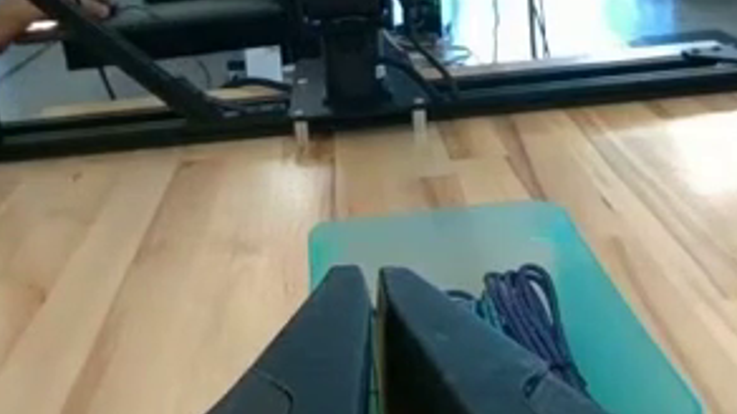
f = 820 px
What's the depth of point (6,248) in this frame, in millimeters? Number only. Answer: 581
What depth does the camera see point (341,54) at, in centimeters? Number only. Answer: 73.4
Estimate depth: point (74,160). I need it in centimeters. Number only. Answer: 74.0
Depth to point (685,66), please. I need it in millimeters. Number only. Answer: 804
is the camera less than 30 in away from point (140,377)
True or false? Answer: True.
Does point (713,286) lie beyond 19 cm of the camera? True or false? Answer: True.
